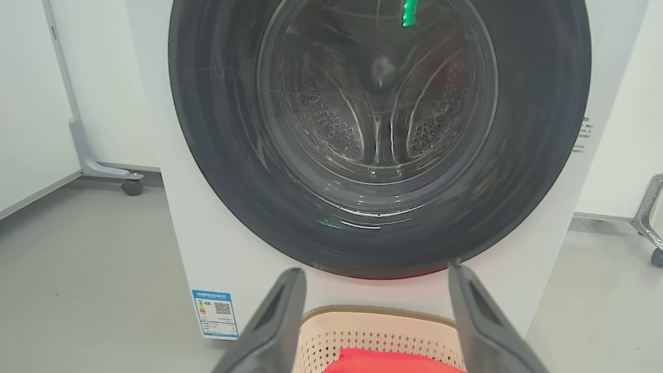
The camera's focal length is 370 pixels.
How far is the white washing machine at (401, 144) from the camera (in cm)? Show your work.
Physical size ≈ 60.3 cm
Opposite edges: (156, 144), (595, 144)
Size in pixels = 595 - 156 = 439 px
Depth = focal length * physical size / size in pixels = 370 * 60.3 / 439 = 50.8 cm
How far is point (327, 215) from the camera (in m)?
0.527
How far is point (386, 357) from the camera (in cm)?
50.4
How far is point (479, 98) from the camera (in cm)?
45.9
